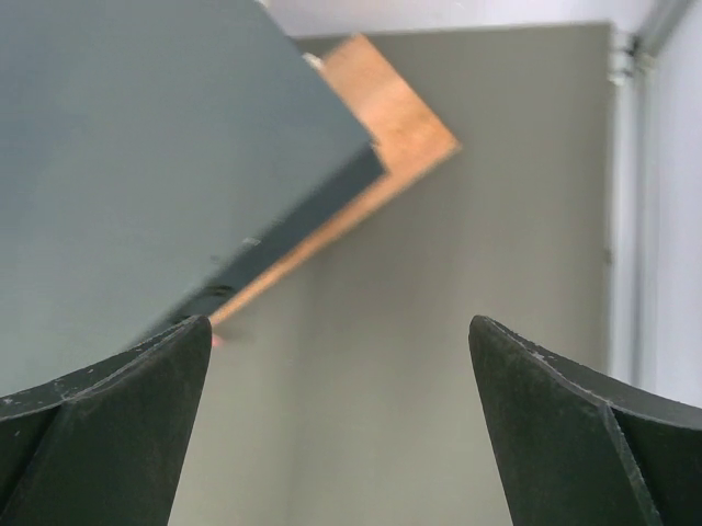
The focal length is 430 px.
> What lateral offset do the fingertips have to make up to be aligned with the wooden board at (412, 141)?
right by 8.2 centimeters
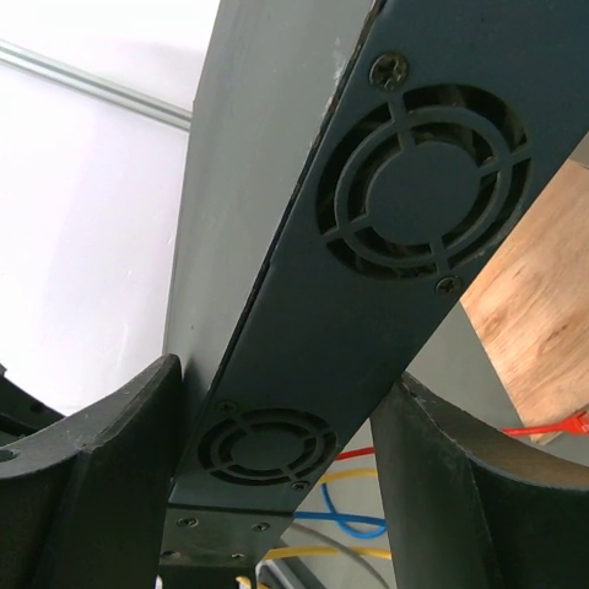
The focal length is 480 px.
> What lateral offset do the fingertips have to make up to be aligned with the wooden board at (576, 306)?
right by 22.1 centimeters
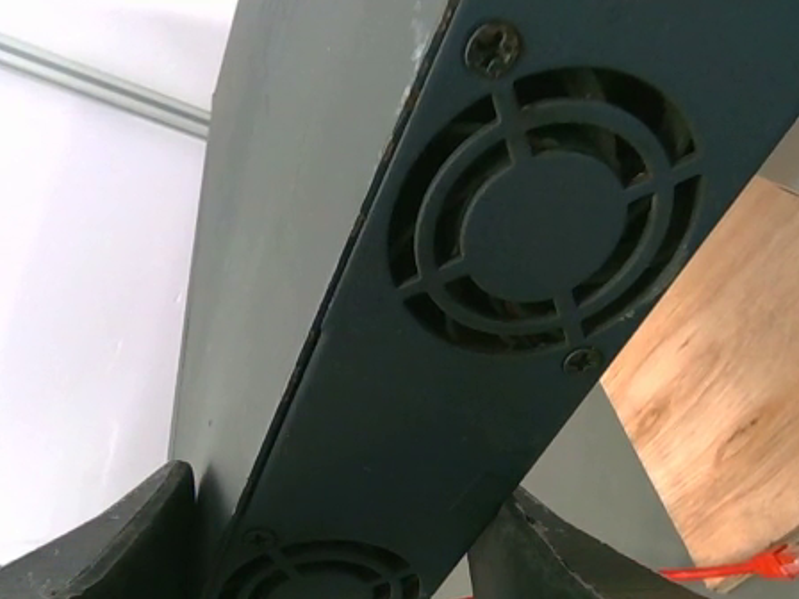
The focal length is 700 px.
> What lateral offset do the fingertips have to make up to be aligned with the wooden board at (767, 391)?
right by 22.2 centimeters
